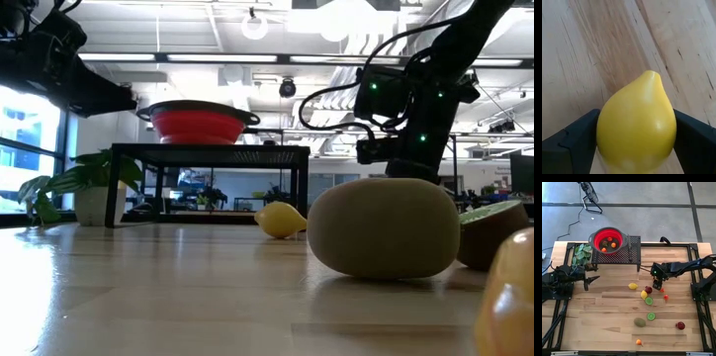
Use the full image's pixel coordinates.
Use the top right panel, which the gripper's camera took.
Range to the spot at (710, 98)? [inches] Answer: 4.6 inches
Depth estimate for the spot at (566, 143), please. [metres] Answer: 0.059 metres
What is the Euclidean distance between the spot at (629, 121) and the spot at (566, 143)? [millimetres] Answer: 32 millimetres
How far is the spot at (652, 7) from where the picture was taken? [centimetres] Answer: 11.0 centimetres
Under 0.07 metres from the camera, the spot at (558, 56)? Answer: Nope
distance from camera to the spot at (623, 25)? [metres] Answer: 0.108 metres
